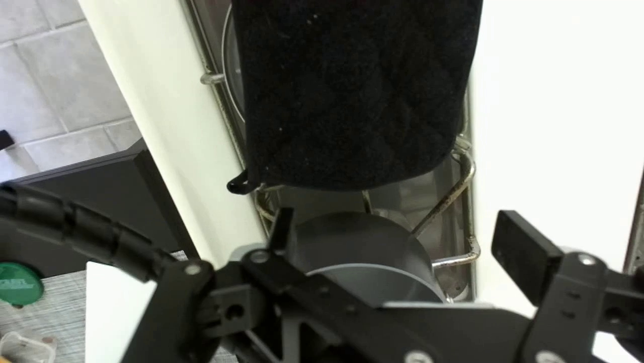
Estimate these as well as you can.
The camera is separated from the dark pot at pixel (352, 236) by 30.2 centimetres.
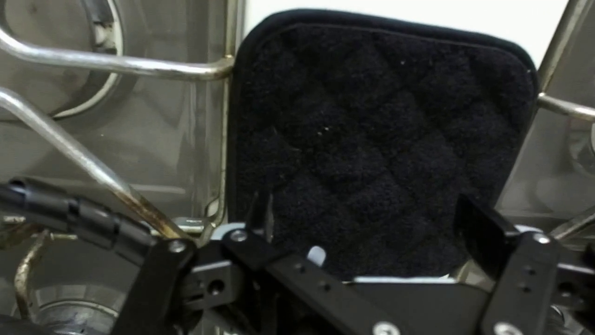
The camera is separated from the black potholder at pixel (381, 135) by 18.7 centimetres.
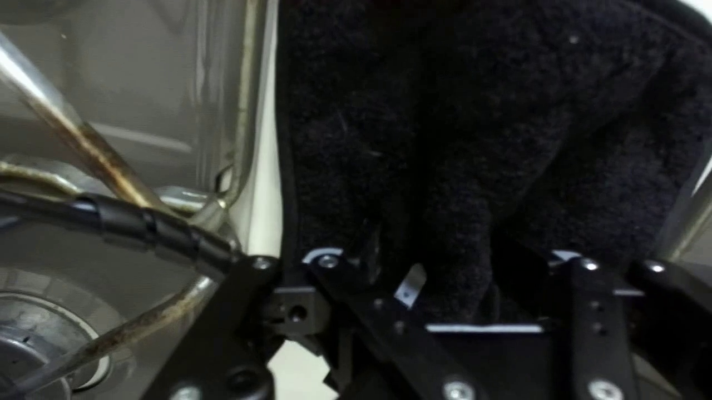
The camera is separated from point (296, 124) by 13.9 centimetres.
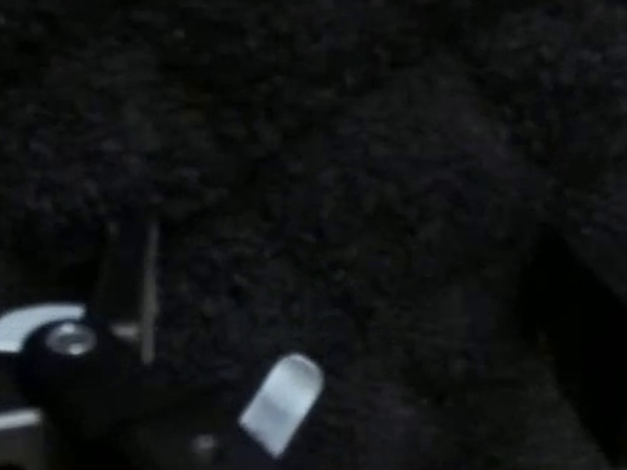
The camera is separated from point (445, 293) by 16.9 centimetres.
